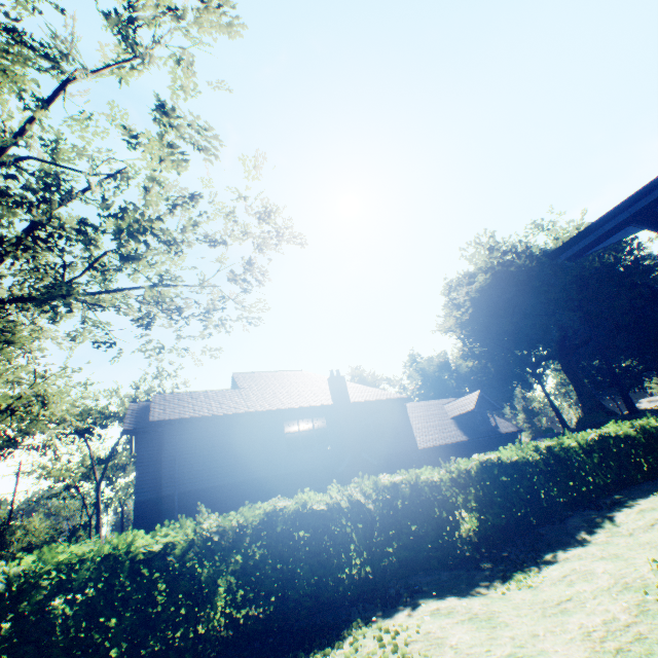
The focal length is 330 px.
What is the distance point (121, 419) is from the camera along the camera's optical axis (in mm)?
35594

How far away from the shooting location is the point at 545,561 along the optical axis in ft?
26.2

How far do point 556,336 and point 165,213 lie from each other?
52907 millimetres

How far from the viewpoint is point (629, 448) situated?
15727 millimetres

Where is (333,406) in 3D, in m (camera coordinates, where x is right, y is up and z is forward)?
(0.29, -4.84, 20.52)

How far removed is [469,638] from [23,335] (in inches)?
551

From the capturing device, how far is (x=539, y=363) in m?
51.9

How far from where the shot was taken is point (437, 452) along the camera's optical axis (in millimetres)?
22359

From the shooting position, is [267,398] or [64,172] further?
[267,398]

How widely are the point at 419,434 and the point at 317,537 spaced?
1728 cm

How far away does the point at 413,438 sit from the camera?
22.2 meters

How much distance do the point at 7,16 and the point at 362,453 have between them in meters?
20.1

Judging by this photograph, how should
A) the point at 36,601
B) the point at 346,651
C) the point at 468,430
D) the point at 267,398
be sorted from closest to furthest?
1. the point at 346,651
2. the point at 36,601
3. the point at 267,398
4. the point at 468,430

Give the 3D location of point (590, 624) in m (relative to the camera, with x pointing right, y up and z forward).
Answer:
(3.86, -4.36, 4.86)

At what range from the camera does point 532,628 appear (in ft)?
16.3

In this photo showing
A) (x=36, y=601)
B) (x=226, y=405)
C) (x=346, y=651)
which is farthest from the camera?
(x=226, y=405)

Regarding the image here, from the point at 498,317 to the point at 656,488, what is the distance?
37.0m

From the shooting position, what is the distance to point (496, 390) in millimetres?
58000

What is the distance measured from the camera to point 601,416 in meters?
36.4

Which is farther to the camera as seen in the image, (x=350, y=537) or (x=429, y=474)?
(x=429, y=474)

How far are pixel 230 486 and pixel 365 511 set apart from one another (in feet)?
33.2

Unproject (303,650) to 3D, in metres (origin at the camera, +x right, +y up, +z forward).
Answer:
(-0.43, -5.49, 5.62)

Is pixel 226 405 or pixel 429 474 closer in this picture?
pixel 429 474
